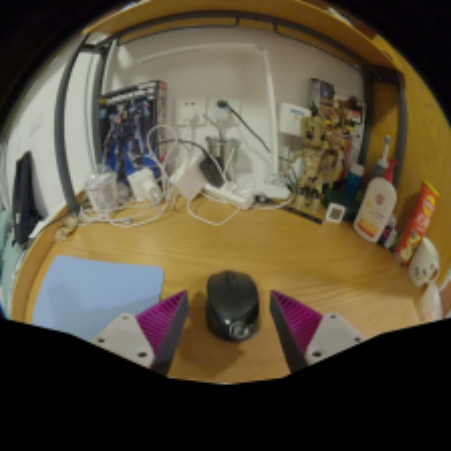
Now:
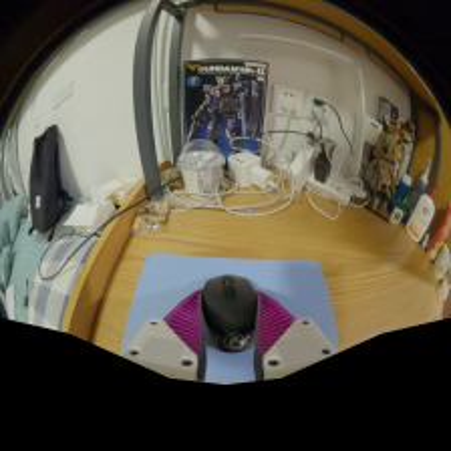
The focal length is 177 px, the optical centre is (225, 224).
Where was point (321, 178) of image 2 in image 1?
[213, 182]
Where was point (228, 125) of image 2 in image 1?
[129, 147]
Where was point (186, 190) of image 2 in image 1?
[93, 208]
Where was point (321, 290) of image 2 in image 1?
[152, 298]
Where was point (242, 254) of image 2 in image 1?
[103, 258]
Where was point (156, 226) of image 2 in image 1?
[64, 236]
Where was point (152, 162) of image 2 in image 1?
[67, 187]
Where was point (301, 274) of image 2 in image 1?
[139, 279]
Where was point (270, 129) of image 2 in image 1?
[176, 143]
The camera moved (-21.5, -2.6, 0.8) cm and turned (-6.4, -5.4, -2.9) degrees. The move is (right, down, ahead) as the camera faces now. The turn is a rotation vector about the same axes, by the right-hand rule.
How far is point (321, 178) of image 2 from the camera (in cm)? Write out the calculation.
Same point in image 1: (213, 182)
Lens distortion: too large to triangulate
Estimated depth ≈ 37.2 cm
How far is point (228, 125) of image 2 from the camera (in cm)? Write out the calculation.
Same point in image 1: (129, 147)
Lens distortion: too large to triangulate
Estimated depth ≈ 37.0 cm
